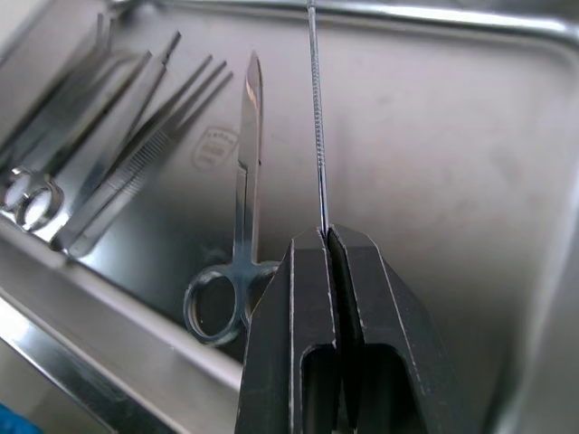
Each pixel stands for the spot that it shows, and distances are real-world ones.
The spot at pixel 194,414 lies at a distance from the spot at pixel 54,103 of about 7 inches.
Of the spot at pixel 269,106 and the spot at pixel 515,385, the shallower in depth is the spot at pixel 515,385.
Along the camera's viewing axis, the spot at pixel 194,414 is 4 inches out.
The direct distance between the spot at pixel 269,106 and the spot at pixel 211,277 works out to 3 inches.
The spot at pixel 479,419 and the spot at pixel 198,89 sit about 7 inches from each other.
